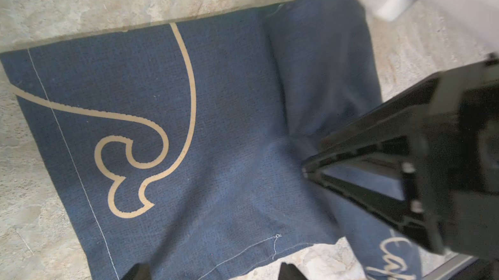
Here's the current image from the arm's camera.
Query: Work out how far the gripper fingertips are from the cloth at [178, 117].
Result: 11.5 centimeters
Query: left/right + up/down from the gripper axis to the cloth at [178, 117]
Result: 3.4 centimeters to the left / 2.6 centimeters up
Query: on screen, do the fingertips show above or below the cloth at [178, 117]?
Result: below
